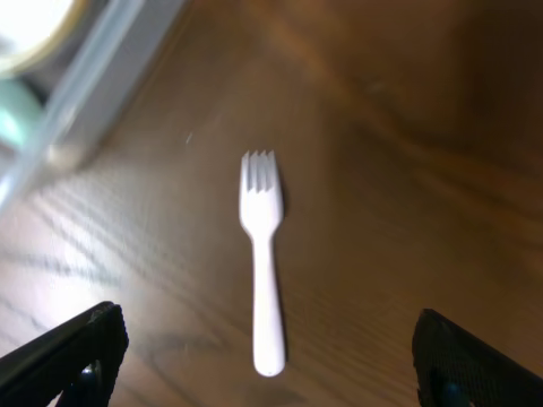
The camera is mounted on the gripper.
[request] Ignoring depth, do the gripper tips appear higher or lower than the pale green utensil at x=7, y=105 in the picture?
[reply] Lower
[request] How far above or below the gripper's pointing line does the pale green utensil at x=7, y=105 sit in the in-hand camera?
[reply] 0.033 m up
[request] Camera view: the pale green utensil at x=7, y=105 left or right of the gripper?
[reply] Left
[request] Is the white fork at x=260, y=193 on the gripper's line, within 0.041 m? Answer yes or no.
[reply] Yes
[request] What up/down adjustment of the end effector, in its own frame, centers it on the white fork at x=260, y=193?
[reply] 0.022 m down
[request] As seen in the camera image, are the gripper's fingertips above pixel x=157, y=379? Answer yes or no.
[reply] Yes
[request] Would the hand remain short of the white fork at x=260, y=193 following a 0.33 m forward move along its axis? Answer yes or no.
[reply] No
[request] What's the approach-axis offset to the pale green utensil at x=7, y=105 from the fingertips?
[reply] 0.149 m
